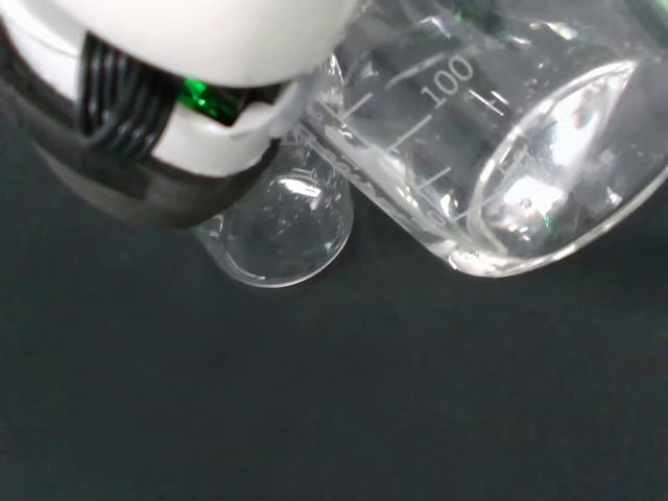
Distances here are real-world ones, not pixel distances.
[INFO] measured distance the spot at pixel 384,453 to the spot at pixel 617,294: 10.4 cm
[INFO] viewer distance to the spot at pixel 384,453: 22.4 cm
[INFO] farther from camera (the spot at pixel 617,294 vs the spot at pixel 20,310): the spot at pixel 20,310
[INFO] range the spot at pixel 20,310 to the spot at pixel 605,420: 23.8 cm
[INFO] the spot at pixel 464,285 ↔ the spot at pixel 148,399 distance: 13.1 cm
[INFO] the spot at pixel 148,399 distance to camera: 24.9 cm
[INFO] distance camera to the spot at pixel 605,420: 21.8 cm
